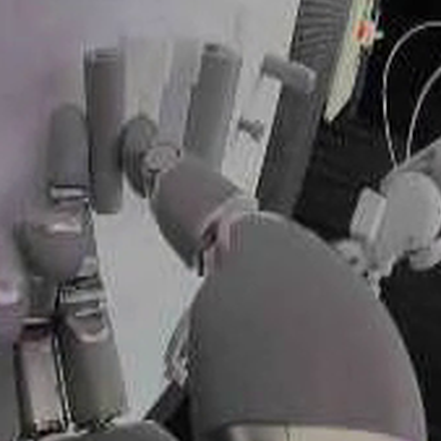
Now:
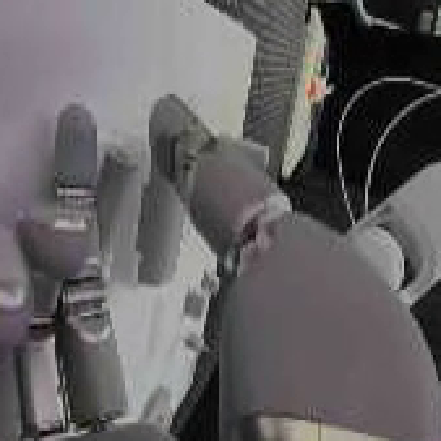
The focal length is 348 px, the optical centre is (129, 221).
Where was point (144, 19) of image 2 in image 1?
out of view
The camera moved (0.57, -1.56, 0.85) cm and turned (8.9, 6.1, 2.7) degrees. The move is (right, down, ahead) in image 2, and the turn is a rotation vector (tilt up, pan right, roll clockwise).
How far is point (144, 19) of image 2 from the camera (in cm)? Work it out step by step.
Match in image 1: out of view, so can't triangulate
Depth ≈ 16.3 cm
